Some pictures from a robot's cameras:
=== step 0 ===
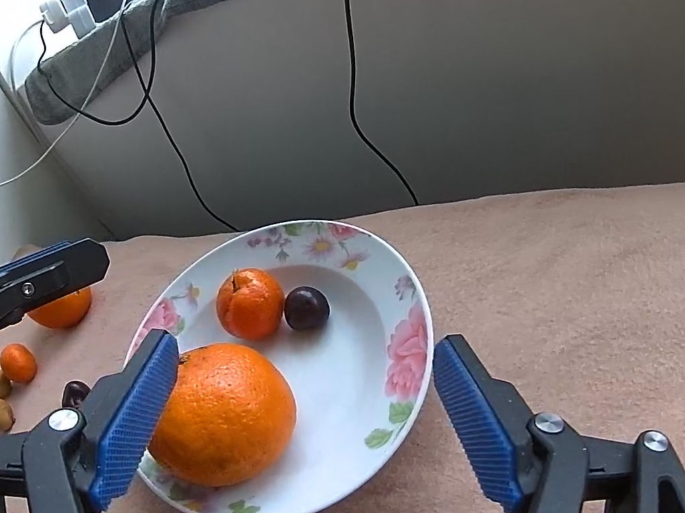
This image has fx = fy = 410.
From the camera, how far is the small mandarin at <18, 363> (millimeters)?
Approx. 287 mm.

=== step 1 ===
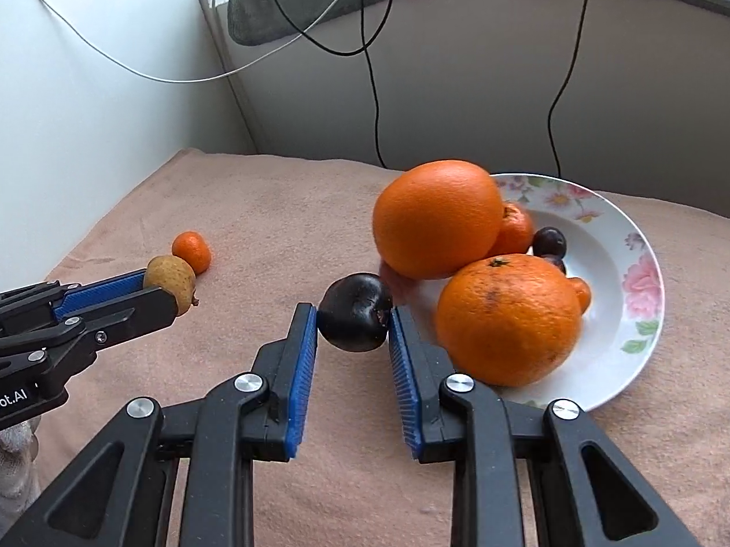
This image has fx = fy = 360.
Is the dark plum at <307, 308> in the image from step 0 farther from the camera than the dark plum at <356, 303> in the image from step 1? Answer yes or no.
Yes.

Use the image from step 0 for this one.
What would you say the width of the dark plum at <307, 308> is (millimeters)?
Approx. 26 mm.

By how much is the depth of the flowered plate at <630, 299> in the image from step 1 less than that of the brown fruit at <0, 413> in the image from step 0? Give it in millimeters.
102 mm.

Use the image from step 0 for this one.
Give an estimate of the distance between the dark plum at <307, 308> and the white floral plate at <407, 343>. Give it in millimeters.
Approx. 64 mm.

